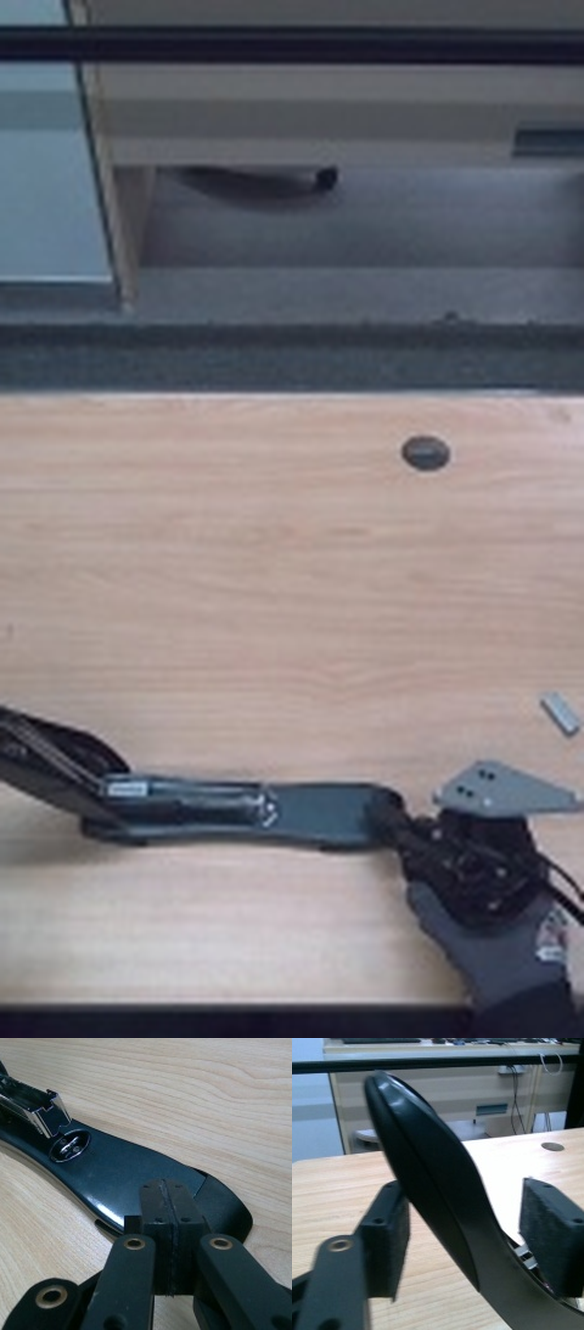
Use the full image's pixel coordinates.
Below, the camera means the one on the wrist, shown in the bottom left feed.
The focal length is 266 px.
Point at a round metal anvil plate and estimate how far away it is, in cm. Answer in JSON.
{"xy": [68, 1147], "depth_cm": 16.2}
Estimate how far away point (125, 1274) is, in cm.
5.5
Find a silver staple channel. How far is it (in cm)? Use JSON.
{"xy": [17, 1098], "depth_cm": 15.8}
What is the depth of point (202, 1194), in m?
0.12
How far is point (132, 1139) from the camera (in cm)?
17.6
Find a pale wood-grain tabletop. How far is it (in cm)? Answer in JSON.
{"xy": [275, 1116], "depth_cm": 15.7}
